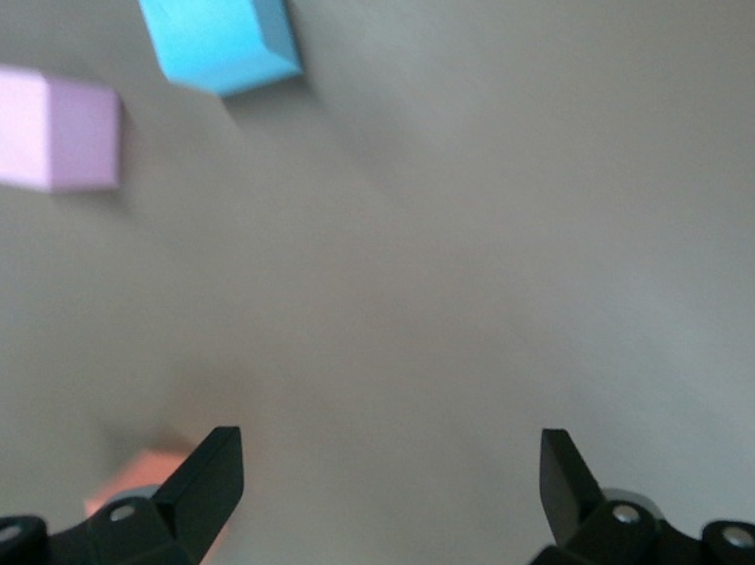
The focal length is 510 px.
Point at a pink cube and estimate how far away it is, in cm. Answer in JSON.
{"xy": [54, 127], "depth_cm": 29.0}
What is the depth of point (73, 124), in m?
0.30
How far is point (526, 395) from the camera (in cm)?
35.4
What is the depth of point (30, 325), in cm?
37.9
